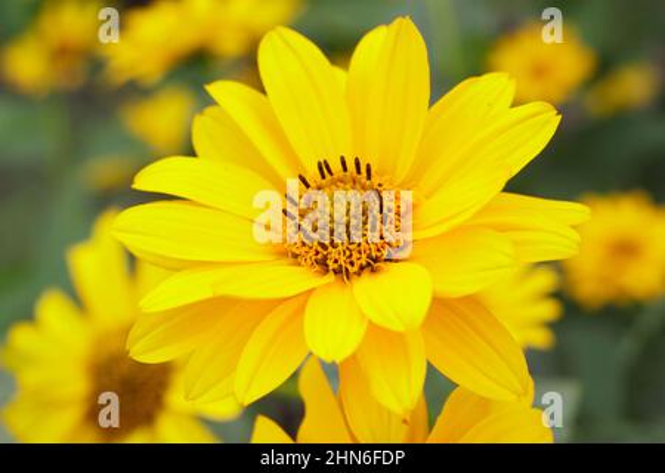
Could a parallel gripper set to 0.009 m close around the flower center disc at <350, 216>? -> no
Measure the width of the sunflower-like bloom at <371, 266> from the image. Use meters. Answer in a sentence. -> Edge to edge, the sunflower-like bloom at <371, 266> spans 0.069 m.
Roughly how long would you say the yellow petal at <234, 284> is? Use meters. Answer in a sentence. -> At full length, the yellow petal at <234, 284> measures close to 0.028 m.
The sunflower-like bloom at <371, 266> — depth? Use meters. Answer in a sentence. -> The distance between the lens and the sunflower-like bloom at <371, 266> is 0.249 m.
